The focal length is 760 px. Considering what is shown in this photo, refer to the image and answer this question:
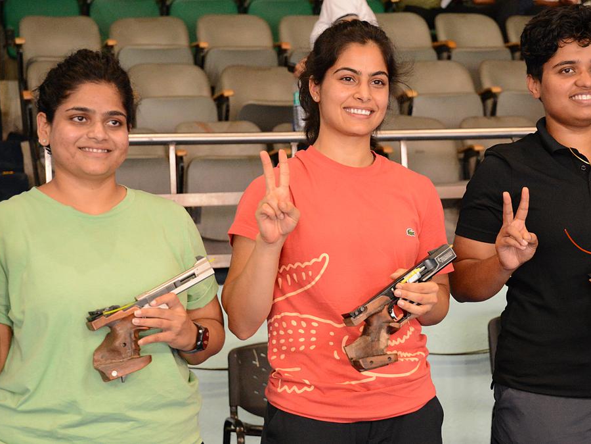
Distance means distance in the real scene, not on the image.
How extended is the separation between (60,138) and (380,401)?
2.63ft

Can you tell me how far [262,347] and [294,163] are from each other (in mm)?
1077

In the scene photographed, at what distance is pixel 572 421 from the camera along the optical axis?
1578mm

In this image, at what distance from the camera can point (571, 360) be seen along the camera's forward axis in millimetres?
1613

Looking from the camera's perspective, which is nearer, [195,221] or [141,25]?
[195,221]

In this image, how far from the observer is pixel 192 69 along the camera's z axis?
445cm

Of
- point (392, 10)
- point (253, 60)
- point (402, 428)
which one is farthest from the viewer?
point (392, 10)

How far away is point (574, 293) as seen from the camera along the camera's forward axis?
163 cm

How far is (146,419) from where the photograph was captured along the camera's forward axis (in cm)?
141

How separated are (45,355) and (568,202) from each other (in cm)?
110

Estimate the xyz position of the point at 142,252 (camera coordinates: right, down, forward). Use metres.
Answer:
(-0.29, 0.06, 1.48)

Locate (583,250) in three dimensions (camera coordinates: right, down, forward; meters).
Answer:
(0.62, 0.06, 1.62)

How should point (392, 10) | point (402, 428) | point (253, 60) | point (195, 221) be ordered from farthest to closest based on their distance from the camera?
point (392, 10) → point (253, 60) → point (195, 221) → point (402, 428)

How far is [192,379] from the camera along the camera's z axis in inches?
61.3

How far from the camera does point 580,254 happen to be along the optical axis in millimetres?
1620

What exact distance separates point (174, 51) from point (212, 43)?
0.35 metres

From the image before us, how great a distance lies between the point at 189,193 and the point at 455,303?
1228 mm

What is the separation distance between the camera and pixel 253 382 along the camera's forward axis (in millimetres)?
2486

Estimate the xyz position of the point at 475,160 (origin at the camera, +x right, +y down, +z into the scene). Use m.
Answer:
(0.93, -0.32, 3.92)

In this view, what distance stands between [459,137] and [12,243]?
6.37ft

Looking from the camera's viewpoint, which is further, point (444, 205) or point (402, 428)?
point (444, 205)

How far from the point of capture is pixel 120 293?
56.1 inches

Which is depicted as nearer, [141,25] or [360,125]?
[360,125]
